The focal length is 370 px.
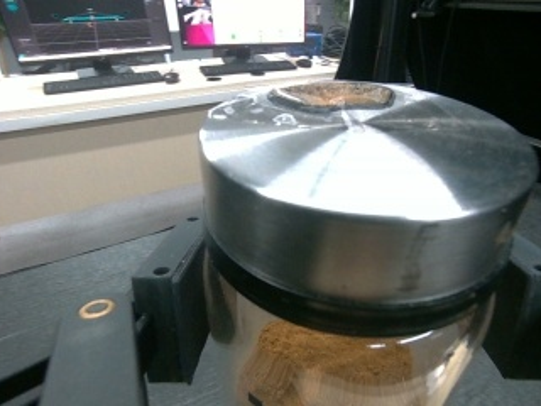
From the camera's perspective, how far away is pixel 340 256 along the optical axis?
55 mm

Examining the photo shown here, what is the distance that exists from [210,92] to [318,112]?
1.485 metres

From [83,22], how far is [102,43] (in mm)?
96

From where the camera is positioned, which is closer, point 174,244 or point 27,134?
point 174,244

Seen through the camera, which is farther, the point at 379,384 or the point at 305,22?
the point at 305,22

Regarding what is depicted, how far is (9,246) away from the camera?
1640mm

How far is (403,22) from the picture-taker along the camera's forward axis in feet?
3.775

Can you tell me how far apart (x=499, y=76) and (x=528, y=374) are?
1.215 meters

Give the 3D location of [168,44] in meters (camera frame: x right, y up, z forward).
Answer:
(-0.472, 0.736, 1.757)

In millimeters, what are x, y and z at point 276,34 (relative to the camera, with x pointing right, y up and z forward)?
(33, 843, 1842)

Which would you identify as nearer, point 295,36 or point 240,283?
point 240,283

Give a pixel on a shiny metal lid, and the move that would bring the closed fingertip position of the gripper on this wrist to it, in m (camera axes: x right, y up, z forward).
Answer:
(360,188), offset (-0.006, 0.010, -0.057)

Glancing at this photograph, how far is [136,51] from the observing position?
1.730m

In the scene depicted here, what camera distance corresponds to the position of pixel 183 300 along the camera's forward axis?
7.6cm

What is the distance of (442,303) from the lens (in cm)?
6.0

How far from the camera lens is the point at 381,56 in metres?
1.221

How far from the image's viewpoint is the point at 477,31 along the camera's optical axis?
1.052 meters

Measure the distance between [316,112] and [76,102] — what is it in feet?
4.921
